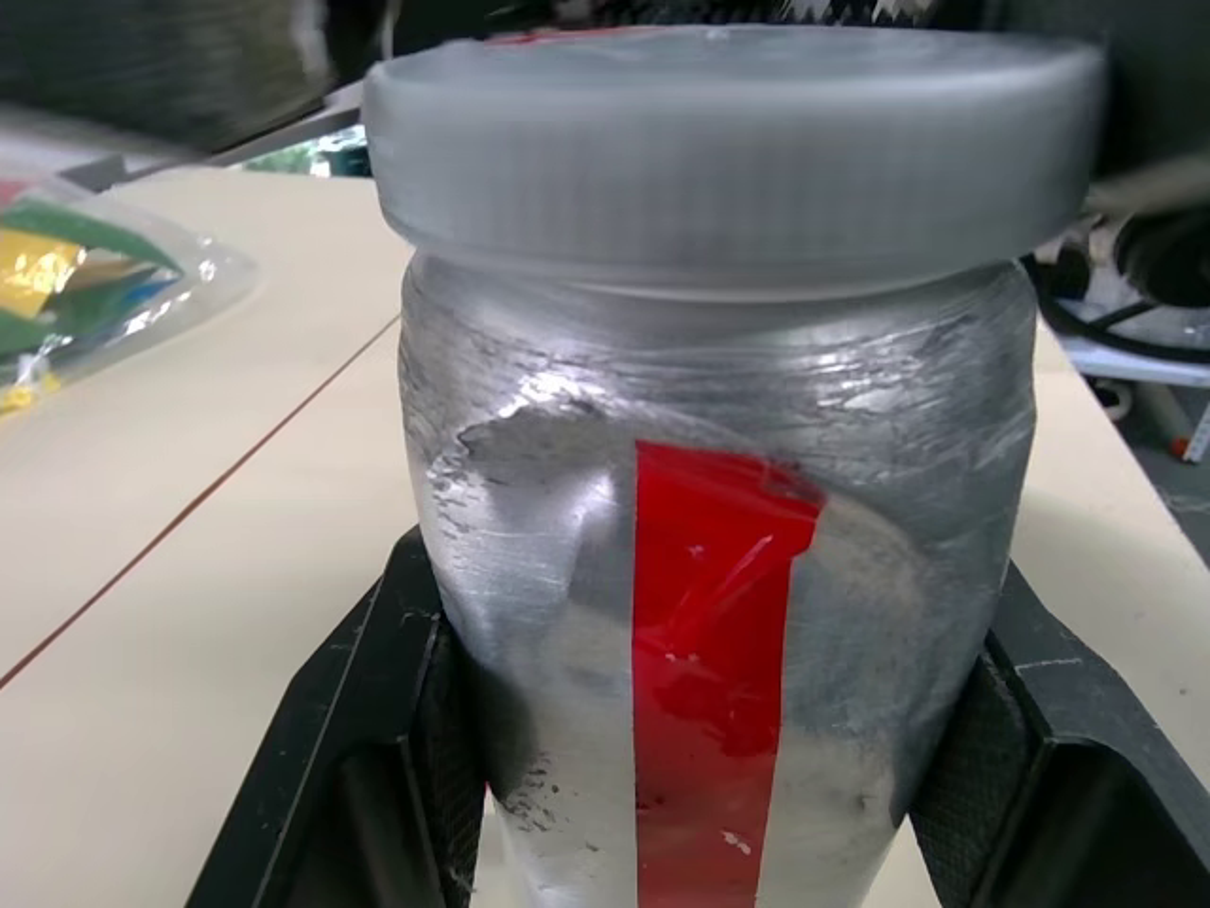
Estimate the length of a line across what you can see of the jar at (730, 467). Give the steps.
Real size ≈ 5.0 cm
Endpoints: (411, 467), (1025, 467)
Size in pixels = 1025 − 411 = 614 px
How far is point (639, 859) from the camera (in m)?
0.069
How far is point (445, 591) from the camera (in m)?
0.065
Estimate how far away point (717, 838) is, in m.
0.066
